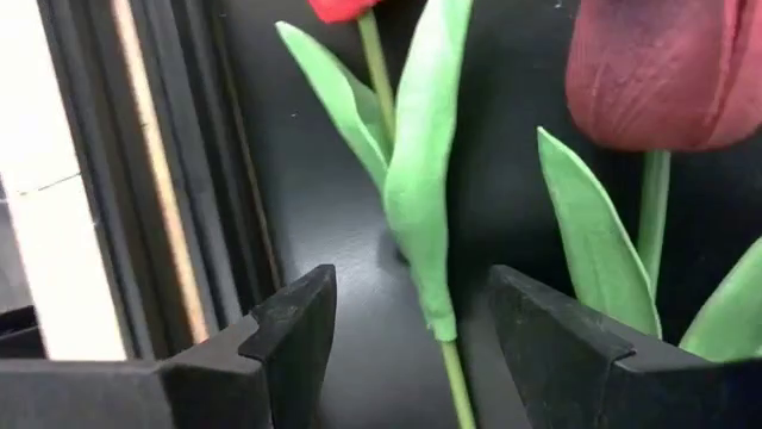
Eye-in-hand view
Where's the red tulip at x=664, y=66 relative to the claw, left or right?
right
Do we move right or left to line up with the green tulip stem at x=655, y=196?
right
